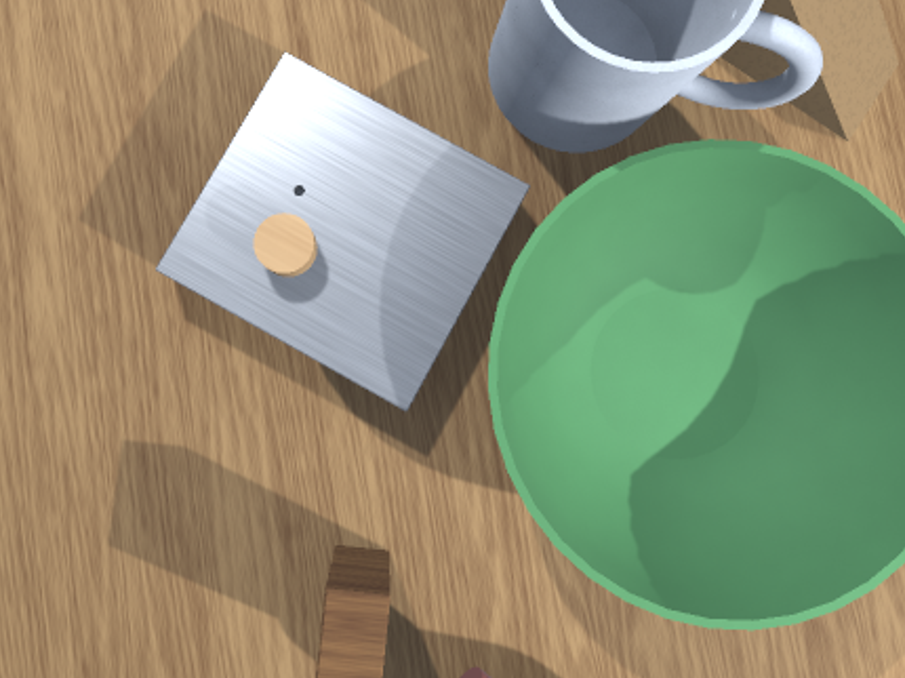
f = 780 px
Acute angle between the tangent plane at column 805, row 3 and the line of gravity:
48 deg
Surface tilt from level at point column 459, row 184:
0 deg
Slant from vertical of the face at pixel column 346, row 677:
90 deg
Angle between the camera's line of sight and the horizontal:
85 deg
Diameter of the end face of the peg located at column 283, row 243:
2.1 centimeters
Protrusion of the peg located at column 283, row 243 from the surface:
1.4 centimeters
